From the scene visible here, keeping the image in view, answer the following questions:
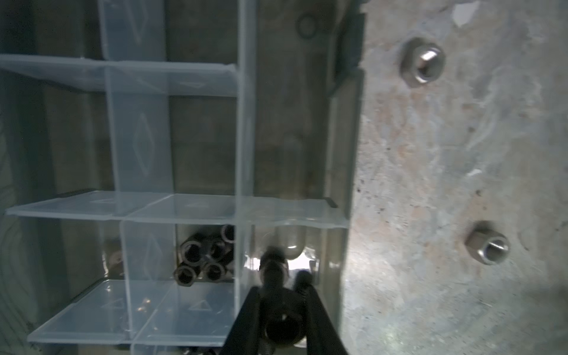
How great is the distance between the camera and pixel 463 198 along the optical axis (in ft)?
0.545

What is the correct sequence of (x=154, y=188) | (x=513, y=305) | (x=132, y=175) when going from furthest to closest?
(x=513, y=305)
(x=154, y=188)
(x=132, y=175)

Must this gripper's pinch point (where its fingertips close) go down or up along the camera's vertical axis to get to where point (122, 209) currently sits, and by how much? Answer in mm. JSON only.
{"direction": "up", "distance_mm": 37}

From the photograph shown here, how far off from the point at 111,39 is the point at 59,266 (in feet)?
0.476

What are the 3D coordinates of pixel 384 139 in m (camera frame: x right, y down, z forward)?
(0.082, -0.031, 0.159)

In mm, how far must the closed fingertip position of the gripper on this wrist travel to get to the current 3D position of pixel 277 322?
13

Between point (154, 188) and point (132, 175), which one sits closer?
point (132, 175)

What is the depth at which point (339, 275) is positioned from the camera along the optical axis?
0.414ft

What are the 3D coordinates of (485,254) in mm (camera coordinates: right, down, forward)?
(163, 54, 158)

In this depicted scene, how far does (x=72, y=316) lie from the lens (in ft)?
0.440

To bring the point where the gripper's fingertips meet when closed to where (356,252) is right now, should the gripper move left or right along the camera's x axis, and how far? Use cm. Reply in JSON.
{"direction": "right", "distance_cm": 6.7}

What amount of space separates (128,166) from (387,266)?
20.5cm

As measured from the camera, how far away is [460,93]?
0.504ft

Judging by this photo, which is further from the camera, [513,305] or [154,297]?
[513,305]

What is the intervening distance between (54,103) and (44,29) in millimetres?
57

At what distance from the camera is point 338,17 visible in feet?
0.472

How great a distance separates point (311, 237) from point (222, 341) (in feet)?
0.299

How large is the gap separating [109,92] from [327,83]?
134 mm

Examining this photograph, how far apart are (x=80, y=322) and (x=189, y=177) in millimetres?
111

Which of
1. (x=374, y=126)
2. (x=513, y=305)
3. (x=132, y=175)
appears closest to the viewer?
(x=132, y=175)

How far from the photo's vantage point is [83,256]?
0.157 meters

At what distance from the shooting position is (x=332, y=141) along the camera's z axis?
15.8 cm

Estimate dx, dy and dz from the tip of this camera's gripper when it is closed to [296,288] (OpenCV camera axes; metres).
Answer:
(0.015, 0.036, 0.079)

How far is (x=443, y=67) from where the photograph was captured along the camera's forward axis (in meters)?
0.140

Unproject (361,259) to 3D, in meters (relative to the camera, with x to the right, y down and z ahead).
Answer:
(0.070, 0.064, 0.174)

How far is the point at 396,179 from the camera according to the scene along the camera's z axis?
0.163 meters

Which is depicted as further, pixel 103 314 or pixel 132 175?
pixel 103 314
